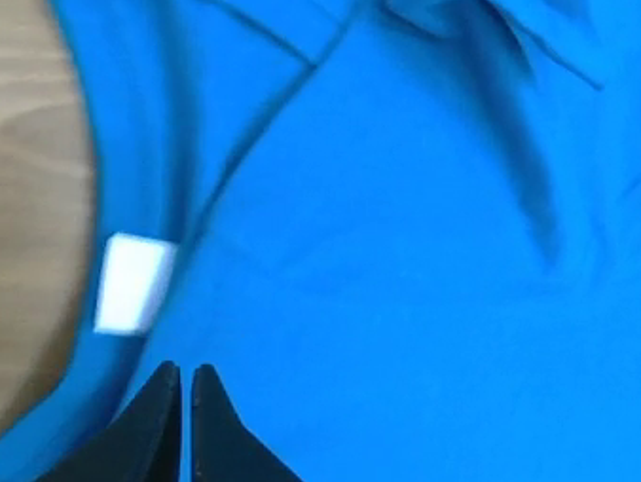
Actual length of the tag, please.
1.1 inches
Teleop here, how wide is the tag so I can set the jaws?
0.7 inches
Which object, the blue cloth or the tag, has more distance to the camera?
the blue cloth
